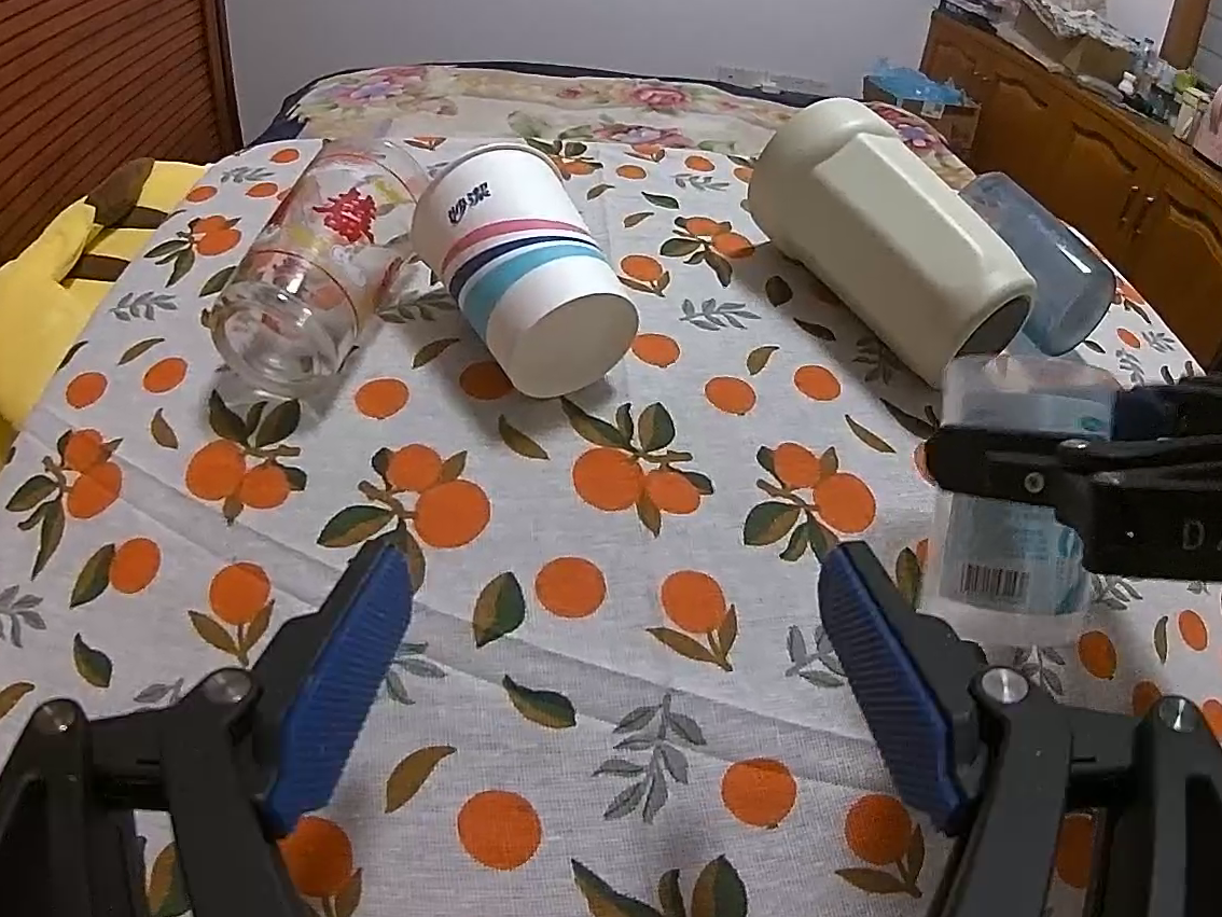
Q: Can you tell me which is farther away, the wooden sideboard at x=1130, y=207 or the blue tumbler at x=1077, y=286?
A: wooden sideboard
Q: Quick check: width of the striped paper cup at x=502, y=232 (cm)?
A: 5.4
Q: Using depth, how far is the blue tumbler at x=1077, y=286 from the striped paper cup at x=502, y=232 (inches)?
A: 11.3
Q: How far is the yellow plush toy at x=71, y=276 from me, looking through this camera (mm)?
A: 404
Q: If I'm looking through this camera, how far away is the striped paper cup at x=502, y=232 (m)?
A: 0.229
